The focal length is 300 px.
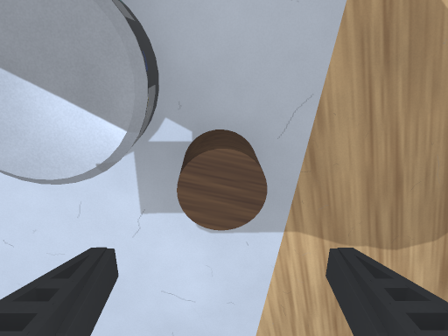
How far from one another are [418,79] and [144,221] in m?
0.163

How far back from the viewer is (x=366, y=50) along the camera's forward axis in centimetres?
14.1

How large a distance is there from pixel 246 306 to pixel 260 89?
0.140 meters

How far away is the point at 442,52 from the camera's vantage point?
14.3 centimetres

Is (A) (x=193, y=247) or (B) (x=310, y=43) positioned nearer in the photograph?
(B) (x=310, y=43)

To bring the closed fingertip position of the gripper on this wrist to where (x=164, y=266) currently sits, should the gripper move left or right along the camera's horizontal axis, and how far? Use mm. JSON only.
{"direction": "left", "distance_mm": 36}

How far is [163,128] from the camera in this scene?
15.1 cm

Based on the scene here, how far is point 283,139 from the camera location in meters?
0.156

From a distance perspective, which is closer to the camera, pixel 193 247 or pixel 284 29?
pixel 284 29

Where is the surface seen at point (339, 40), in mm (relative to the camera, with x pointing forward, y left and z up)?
(139, -54, 60)

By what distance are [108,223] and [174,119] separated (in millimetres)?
73

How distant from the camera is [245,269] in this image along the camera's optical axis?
0.185 meters

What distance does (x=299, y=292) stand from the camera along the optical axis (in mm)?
194

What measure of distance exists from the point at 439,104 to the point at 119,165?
0.557 feet

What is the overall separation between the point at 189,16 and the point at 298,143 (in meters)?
0.082

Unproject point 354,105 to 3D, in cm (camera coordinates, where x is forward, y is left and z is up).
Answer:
(15.1, -6.6, 3.2)

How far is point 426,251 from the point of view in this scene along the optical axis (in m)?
0.186

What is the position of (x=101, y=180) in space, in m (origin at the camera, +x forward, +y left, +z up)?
(0.160, 0.066, -0.007)

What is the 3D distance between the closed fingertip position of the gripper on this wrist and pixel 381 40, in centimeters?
12.8

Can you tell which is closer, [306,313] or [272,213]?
[272,213]

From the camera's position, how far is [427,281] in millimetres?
195

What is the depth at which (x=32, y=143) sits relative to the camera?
0.115 metres

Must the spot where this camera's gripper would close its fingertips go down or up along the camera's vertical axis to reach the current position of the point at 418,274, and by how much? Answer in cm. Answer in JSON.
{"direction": "down", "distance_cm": 4.2}

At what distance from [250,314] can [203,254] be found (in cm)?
5.8

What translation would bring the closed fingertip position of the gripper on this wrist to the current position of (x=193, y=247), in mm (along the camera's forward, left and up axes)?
(91, 18, -20)

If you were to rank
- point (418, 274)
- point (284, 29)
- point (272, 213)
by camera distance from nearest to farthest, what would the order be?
point (284, 29), point (272, 213), point (418, 274)

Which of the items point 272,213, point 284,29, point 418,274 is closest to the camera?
point 284,29
